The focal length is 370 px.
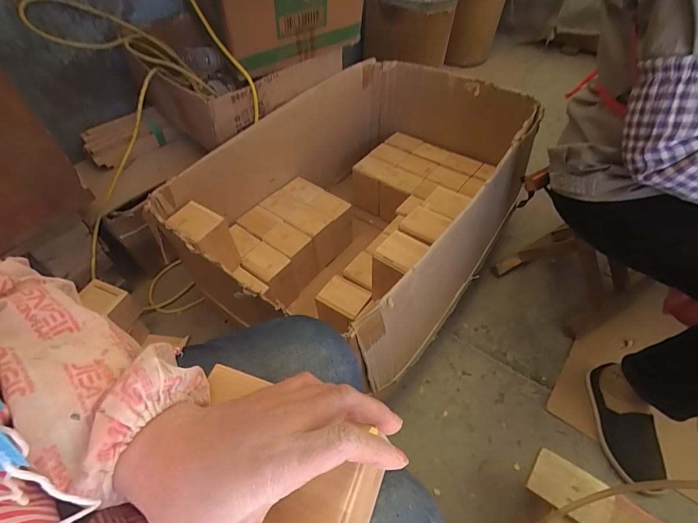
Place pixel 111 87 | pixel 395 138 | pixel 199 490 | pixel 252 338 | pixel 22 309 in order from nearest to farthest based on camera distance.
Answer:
pixel 199 490 → pixel 22 309 → pixel 252 338 → pixel 111 87 → pixel 395 138

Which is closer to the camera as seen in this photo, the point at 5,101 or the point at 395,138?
the point at 5,101

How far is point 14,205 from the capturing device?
0.734m

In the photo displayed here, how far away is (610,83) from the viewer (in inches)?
22.65

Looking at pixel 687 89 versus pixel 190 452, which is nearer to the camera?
pixel 190 452

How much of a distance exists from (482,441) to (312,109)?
3.044 ft

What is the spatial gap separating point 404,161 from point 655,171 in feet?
2.227

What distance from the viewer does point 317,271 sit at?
3.332 feet

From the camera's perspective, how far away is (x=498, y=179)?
0.745m

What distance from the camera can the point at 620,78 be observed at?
557 millimetres

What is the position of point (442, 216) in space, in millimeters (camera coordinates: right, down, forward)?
(194, -94, 769)

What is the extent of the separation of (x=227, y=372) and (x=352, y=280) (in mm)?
543

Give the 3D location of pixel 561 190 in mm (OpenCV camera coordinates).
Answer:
(391, -131, 684)

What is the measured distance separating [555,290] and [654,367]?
1.234 ft

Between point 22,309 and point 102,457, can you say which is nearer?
point 102,457

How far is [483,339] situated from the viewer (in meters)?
0.888

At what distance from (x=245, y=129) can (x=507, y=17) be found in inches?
67.17

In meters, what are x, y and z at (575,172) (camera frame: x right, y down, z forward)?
(0.399, -0.157, 0.655)

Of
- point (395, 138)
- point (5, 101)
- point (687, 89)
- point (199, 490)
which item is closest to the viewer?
point (199, 490)

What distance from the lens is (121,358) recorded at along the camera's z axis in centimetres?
24.9

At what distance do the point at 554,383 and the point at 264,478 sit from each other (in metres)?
0.806

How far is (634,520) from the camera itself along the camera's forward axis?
21.47 inches

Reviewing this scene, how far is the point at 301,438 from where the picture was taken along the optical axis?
0.211 meters
